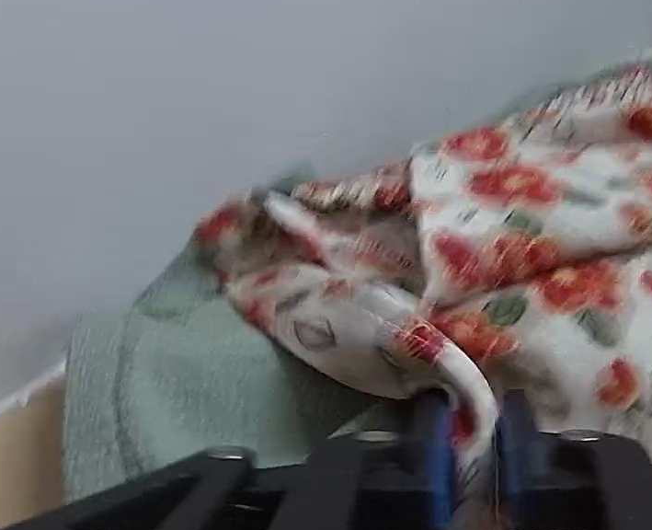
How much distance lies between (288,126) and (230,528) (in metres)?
0.192

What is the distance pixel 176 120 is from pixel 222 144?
0.022m

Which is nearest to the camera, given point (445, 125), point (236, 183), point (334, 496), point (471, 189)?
point (334, 496)

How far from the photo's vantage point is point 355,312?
157 millimetres

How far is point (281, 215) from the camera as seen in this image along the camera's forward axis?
22.2 cm

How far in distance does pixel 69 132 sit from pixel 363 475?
0.490ft

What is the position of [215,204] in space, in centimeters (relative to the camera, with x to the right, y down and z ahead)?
(-4.1, -2.1, 24.8)

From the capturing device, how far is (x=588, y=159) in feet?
0.710

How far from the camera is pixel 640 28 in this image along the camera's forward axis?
39.3 centimetres

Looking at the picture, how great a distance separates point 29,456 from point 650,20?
42.9cm

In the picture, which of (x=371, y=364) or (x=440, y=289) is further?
(x=440, y=289)

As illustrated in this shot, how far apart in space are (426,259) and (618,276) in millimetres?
59

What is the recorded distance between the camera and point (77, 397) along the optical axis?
16.4 cm

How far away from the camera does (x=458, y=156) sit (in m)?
0.224

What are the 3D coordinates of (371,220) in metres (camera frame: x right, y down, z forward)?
(0.015, -0.014, 0.218)

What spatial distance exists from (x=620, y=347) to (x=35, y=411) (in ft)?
0.592

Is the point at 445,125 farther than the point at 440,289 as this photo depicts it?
Yes

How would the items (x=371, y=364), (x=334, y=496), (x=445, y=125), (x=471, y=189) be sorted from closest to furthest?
1. (x=334, y=496)
2. (x=371, y=364)
3. (x=471, y=189)
4. (x=445, y=125)

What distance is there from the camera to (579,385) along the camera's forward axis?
0.532ft

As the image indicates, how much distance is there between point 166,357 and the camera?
173mm

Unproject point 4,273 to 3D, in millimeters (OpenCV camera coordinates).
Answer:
(-104, 4, 201)

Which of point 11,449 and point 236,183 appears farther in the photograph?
point 236,183

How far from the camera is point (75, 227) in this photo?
21.3cm
